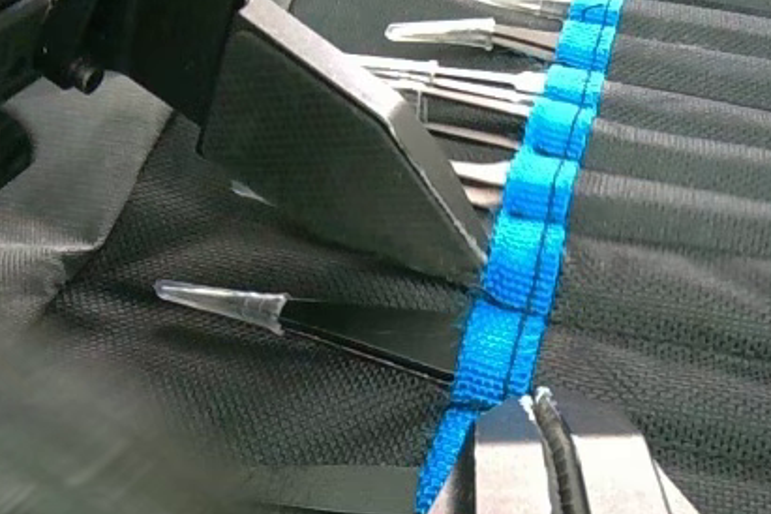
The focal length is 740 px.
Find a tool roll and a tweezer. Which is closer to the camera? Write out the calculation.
Tool roll: pixel (762, 248), depth ≈ 13.8 cm
Tweezer: pixel (488, 32), depth ≈ 18.3 cm
Comparison: 13.8 < 18.3
Closer to the camera: tool roll
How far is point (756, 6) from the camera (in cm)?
20.4
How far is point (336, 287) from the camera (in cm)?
13.2
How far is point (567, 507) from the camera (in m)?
0.070
